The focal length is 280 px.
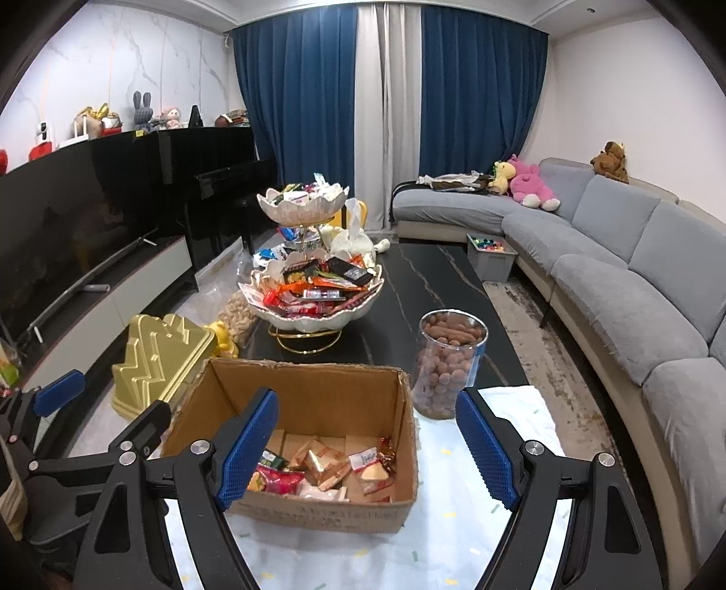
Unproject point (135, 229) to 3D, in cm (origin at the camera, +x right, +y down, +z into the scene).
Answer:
(-144.2, -51.7, 123.7)

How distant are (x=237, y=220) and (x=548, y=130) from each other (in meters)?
3.003

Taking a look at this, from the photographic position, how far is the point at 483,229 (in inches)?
68.04

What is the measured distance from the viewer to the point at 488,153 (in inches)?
84.83

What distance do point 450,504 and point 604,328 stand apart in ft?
2.697

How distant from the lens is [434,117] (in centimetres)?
203.4

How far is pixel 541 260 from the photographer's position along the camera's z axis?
1172 millimetres

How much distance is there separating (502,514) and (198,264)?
1.988 metres

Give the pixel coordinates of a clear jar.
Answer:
[449,363]

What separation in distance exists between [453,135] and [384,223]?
1.099 meters

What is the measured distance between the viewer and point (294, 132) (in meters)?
2.129

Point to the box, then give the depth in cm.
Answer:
(313,400), 32.6 cm

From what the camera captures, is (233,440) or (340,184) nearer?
(233,440)

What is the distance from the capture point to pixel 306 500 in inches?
6.79

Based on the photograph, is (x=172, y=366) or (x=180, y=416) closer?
(x=180, y=416)

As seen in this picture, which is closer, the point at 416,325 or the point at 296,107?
the point at 416,325

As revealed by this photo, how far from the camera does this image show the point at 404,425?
0.882ft

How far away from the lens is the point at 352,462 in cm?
32.0

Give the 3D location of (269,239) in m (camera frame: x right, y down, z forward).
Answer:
(-0.837, -0.627, 2.246)
